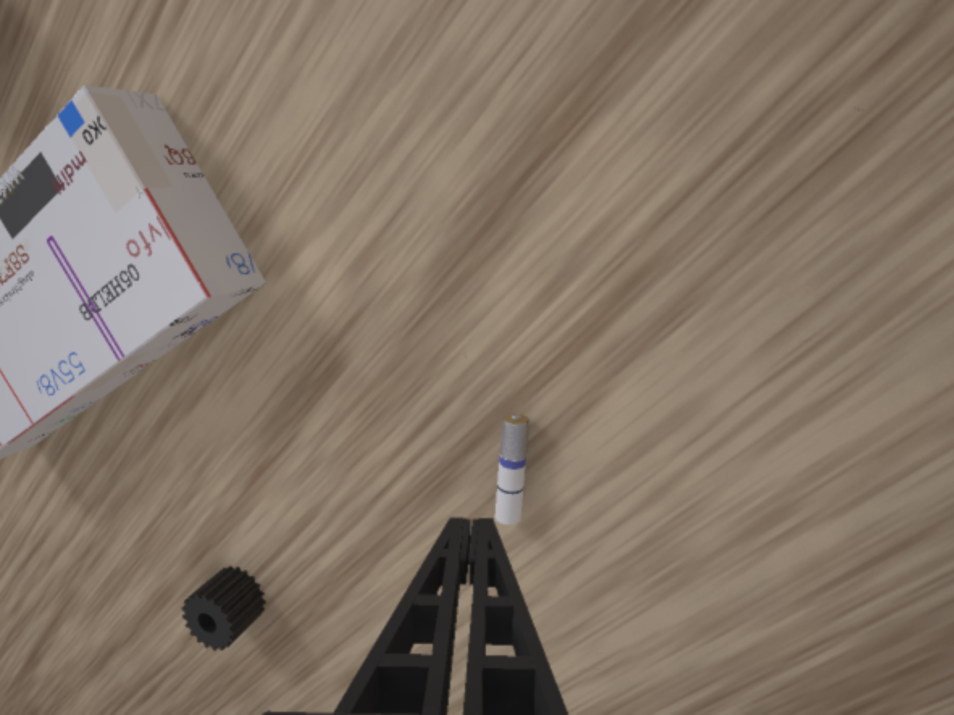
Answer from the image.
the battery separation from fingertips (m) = 0.060
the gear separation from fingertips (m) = 0.187
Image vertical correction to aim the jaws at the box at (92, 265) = up
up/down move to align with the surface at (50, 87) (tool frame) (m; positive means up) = +0.129
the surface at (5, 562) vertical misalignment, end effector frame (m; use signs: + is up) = -0.151
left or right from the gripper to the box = left
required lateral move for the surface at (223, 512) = left
